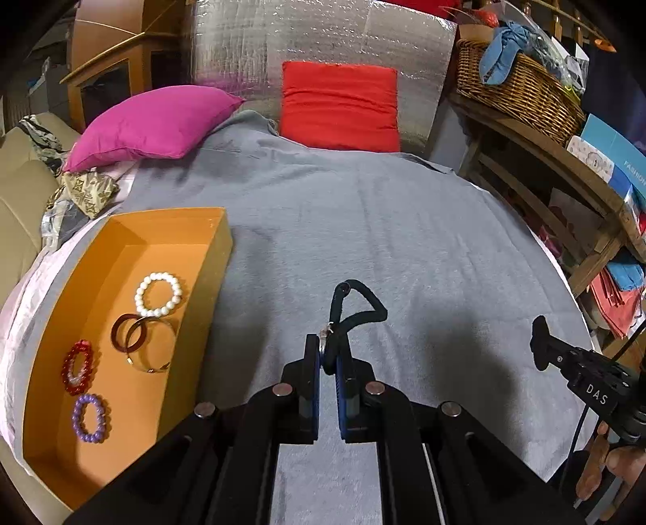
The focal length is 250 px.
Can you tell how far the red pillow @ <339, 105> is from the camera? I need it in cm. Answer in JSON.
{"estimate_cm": 65.5}

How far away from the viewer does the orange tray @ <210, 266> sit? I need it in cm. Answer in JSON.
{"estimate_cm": 23.6}

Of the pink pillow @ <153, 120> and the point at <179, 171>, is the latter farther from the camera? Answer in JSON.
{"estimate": true}

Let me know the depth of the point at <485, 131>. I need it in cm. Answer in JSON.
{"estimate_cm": 75.5}

